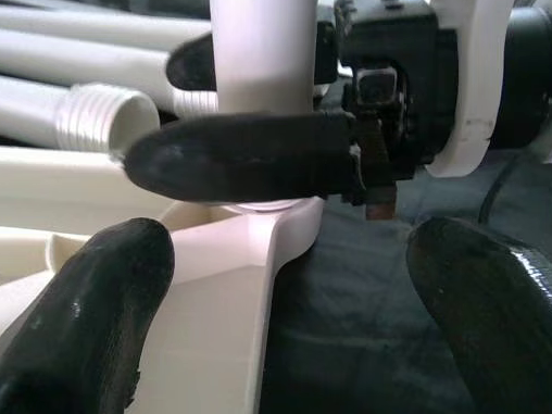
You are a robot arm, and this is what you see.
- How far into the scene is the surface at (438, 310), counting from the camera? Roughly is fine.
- 0.09 m
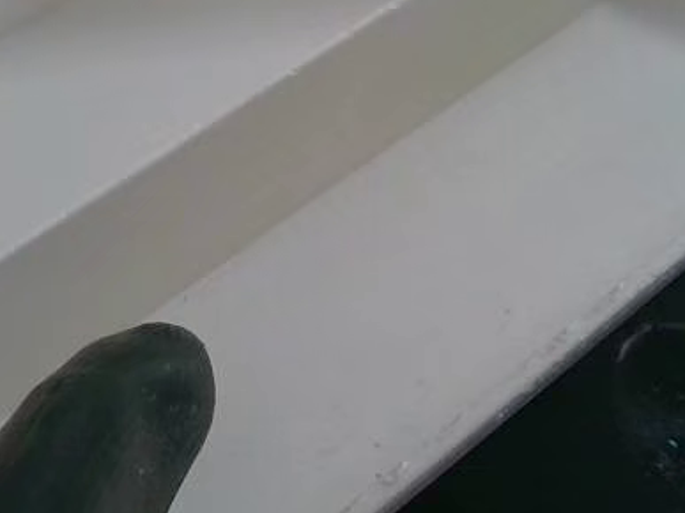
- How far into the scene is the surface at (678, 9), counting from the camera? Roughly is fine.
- 0.18 m
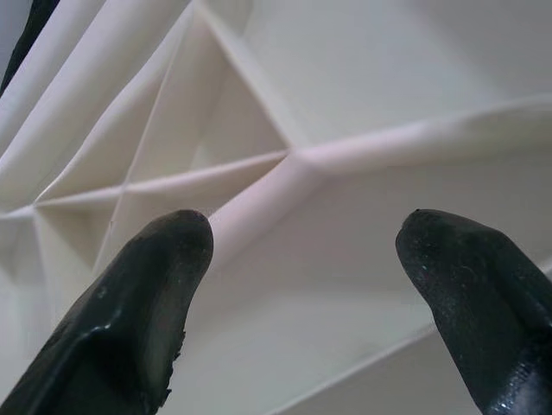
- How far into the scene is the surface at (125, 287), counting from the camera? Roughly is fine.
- 0.06 m
